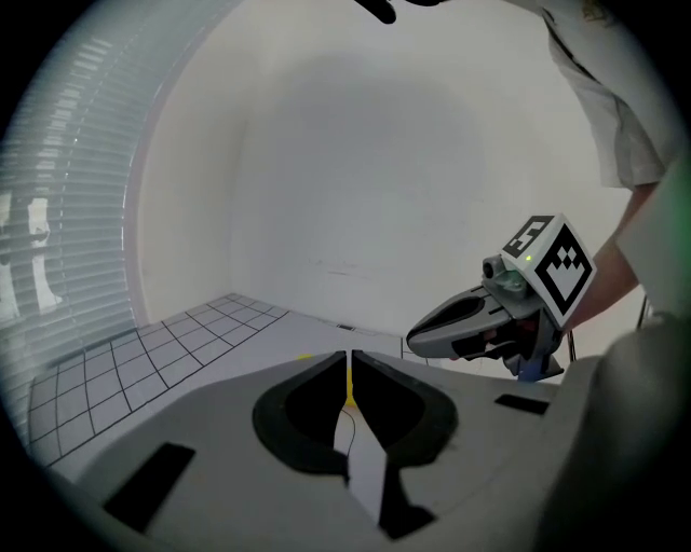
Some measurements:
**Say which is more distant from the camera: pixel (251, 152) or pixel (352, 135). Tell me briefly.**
Pixel (251, 152) is further away.

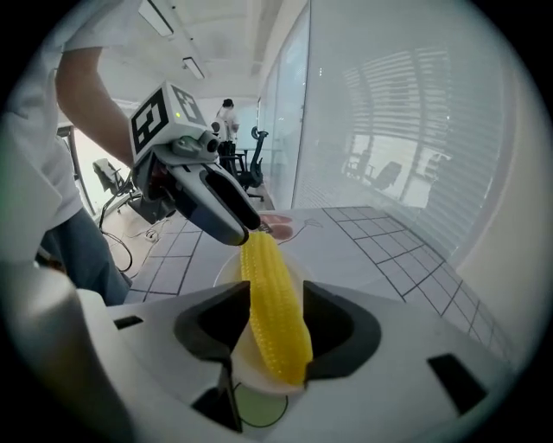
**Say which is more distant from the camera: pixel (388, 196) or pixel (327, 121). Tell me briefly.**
Pixel (327, 121) is further away.

